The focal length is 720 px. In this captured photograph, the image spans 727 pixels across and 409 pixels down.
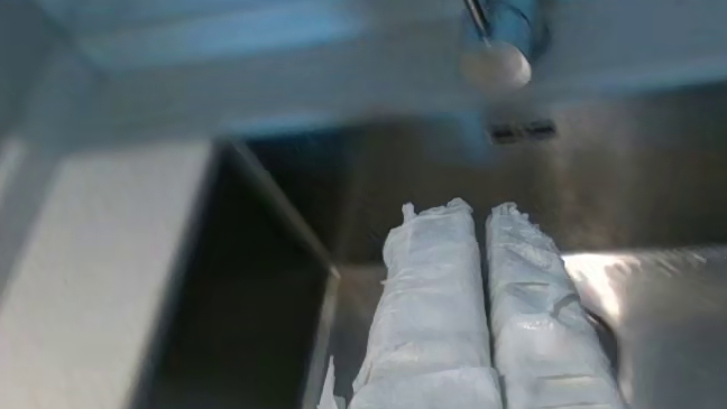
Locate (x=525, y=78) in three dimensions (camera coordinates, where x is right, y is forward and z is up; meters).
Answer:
(0.118, 0.527, 0.090)

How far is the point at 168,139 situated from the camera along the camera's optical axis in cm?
64.2

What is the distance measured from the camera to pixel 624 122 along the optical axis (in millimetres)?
532

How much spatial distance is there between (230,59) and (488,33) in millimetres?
277

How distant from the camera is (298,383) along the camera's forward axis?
68.3 centimetres

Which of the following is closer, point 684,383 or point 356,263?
point 684,383

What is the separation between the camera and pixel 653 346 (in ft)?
2.00

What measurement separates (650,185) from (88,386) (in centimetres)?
46.3

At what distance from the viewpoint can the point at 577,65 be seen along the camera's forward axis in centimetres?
52.7

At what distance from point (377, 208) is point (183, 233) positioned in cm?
18.2

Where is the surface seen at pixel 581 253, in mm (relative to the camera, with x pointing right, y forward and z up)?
(211, 683, -48)

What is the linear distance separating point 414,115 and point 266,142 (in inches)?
5.28

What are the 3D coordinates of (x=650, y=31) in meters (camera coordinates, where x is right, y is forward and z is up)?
(0.206, 0.518, 0.124)

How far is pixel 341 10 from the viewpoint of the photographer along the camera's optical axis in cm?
62.4

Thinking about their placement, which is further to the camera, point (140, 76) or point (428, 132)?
point (140, 76)

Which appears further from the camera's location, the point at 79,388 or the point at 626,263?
the point at 626,263

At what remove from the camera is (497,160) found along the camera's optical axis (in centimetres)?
58.9

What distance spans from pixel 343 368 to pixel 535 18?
1.212ft

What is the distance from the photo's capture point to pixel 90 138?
682mm

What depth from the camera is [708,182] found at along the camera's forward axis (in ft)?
1.89

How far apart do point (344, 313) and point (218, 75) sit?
260mm
